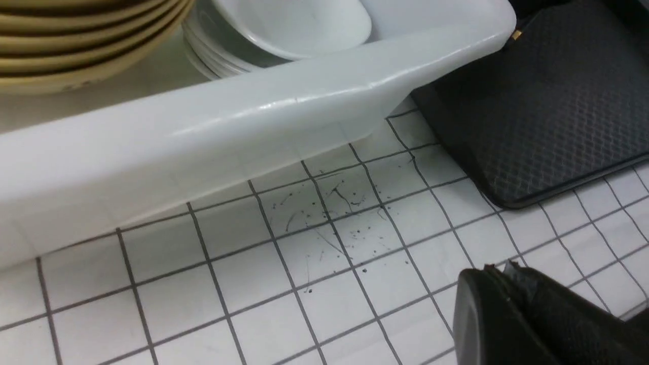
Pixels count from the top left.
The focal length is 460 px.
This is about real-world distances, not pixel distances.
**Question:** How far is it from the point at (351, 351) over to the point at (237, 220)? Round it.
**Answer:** 12 centimeters.

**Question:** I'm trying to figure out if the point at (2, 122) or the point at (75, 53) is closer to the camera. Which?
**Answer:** The point at (75, 53).

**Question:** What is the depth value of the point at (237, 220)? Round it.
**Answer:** 34 centimeters.

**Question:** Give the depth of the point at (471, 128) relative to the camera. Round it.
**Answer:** 44 centimeters.

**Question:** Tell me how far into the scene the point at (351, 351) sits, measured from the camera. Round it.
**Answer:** 31 centimeters.

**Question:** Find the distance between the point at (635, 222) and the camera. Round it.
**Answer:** 44 centimeters.

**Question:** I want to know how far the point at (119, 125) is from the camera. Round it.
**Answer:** 19 centimeters.

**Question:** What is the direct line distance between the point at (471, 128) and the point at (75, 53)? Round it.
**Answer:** 34 centimeters.

